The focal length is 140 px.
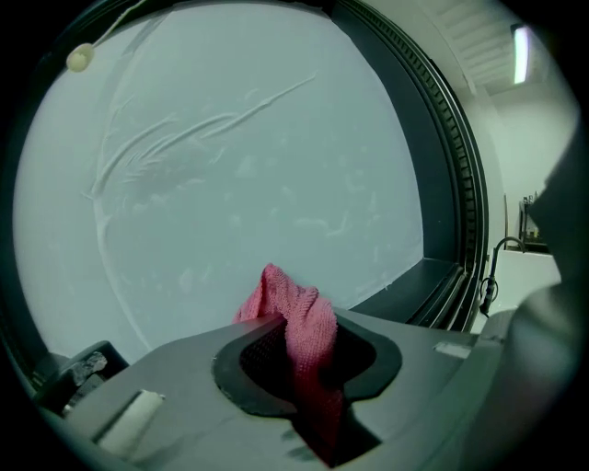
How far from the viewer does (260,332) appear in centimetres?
7.0

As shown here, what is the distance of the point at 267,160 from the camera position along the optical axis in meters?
0.098

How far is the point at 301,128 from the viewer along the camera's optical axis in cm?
10.5

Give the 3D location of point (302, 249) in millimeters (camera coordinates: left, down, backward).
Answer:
(-5, 11, -114)

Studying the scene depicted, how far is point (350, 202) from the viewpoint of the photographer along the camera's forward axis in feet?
0.422

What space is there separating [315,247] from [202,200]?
95 millimetres

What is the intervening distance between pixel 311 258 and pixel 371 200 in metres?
0.094

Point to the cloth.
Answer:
(296,316)

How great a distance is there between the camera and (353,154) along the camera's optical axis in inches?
5.01

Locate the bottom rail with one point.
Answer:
(433, 285)

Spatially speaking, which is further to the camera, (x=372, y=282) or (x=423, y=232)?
(x=423, y=232)

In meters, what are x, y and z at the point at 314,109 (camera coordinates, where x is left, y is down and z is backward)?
(-0.018, -0.126, -0.108)

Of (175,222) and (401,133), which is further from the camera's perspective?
(401,133)

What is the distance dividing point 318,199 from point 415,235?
189mm

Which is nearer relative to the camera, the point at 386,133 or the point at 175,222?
the point at 175,222

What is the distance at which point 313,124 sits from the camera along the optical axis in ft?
0.357

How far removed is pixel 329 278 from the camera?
4.96 inches

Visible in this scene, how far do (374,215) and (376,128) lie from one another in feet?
0.398

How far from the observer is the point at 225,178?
89mm
